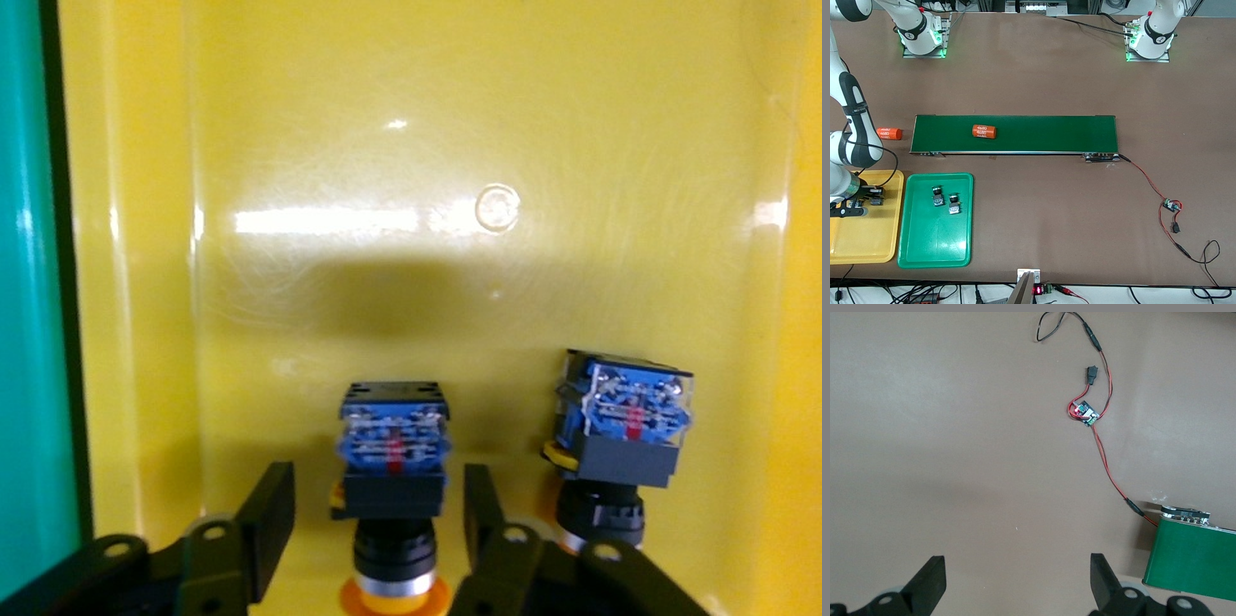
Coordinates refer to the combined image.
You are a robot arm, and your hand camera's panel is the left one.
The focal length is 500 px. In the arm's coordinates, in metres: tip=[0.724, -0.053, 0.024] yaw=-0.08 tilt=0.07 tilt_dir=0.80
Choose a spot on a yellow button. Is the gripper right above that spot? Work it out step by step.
Yellow button: at (393, 444)
Where the gripper would land: (381, 490)
Error right in the image: about 0.004 m
Error up in the image: about 0.017 m
Image right, in the arm's axes = (cos(yaw), sin(yaw)) = (cos(-0.08), sin(-0.08)) = (0.997, -0.080)
Image up, in the arm's axes = (-sin(yaw), cos(yaw)) = (0.080, 0.997)
Move = error right * image right + error up * image up = 0.004 * (0.997, -0.080) + 0.017 * (0.080, 0.997) = (0.005, 0.017) m
New position = tip + move = (0.724, -0.053) + (0.005, 0.017) = (0.729, -0.036) m
Length of the move = sqrt(0.005^2 + 0.017^2) = 0.018 m
Lined up (within 0.02 m)? 0.018 < 0.02, so yes
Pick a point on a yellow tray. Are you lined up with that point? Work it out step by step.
Yellow tray: at (450, 193)
Where the gripper would land: (381, 490)
Error right in the image: about 0.026 m
Error up in the image: about 0.100 m
Image right, in the arm's axes = (cos(yaw), sin(yaw)) = (cos(-0.08), sin(-0.08)) = (0.997, -0.080)
Image up, in the arm's axes = (-sin(yaw), cos(yaw)) = (0.080, 0.997)
Move = error right * image right + error up * image up = 0.026 * (0.997, -0.080) + 0.100 * (0.080, 0.997) = (0.034, 0.098) m
New position = tip + move = (0.724, -0.053) + (0.034, 0.098) = (0.758, 0.045) m
Length of the move = sqrt(0.034^2 + 0.098^2) = 0.104 m
Lined up (within 0.02 m)? 0.104 >= 0.02, so no
